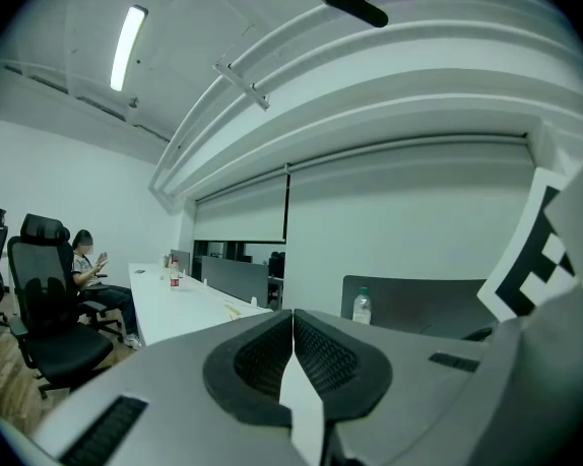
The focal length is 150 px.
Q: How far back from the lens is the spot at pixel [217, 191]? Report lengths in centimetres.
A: It's about 180.2 cm away.
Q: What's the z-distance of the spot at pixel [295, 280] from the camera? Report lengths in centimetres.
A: Maybe 106.1 cm.
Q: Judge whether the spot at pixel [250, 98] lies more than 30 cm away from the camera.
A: Yes.
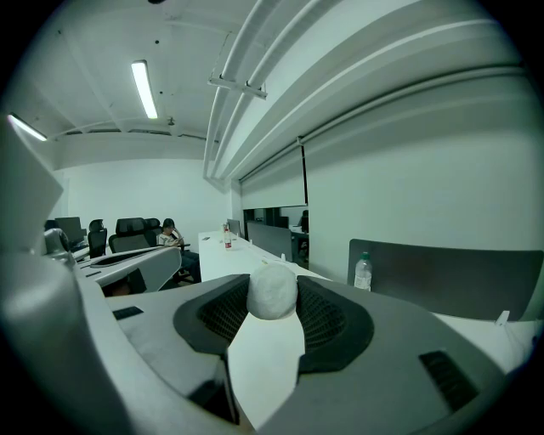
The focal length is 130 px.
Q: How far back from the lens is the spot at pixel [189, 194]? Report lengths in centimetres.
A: It's about 271.5 cm away.
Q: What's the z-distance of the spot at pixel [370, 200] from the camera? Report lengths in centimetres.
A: Maybe 66.0 cm.
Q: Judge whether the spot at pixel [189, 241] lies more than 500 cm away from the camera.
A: No.
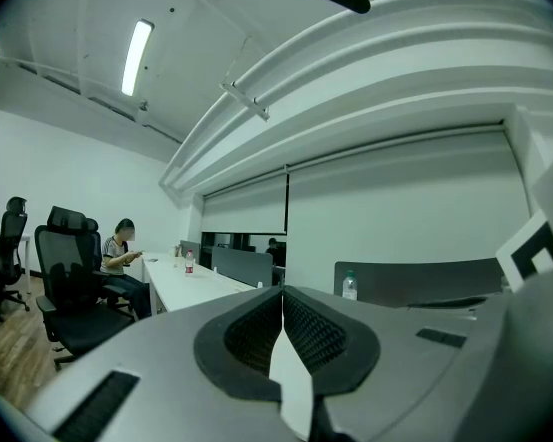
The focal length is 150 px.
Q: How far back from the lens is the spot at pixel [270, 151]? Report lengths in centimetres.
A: It's about 126.0 cm away.
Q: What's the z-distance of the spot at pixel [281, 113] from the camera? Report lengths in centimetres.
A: Maybe 110.4 cm.
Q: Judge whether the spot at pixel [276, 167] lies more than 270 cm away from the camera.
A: No.
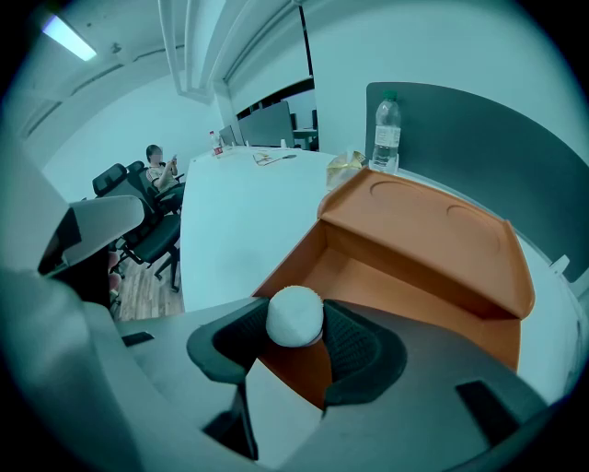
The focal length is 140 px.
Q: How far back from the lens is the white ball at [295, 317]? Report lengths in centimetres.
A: It's about 8.9 cm away.
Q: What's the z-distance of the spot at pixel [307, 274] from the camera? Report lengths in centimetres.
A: Maybe 17.4 cm.
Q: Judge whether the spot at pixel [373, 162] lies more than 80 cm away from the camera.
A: No.
